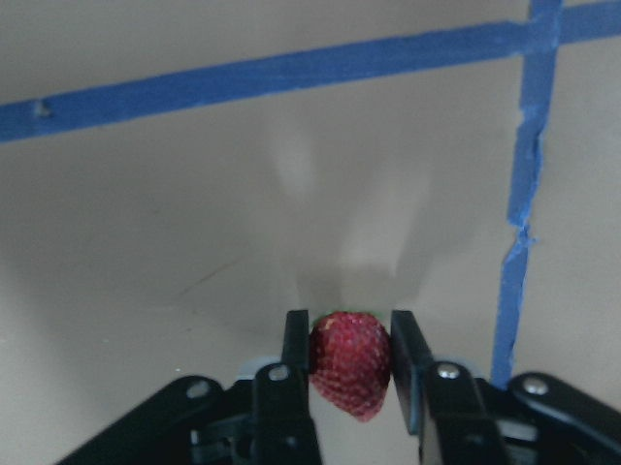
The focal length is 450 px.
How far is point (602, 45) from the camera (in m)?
0.129
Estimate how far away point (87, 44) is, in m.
0.114
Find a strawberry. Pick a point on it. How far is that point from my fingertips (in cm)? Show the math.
Where the fingertips would meet: at (350, 341), depth: about 15.9 cm
Strawberry: at (350, 343), depth: about 13.8 cm
Ahead = object depth - fingertip depth = 13.8 - 15.9 = -2.1 cm
Right of the fingertips: about -0.1 cm
Down from the fingertips: about -0.4 cm
Straight-line distance = sqrt(ahead^2 + right^2 + down^2) = sqrt((-2.1)^2 + (-0.1)^2 + (-0.4)^2) = 2.1 cm
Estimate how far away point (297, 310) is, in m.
0.156
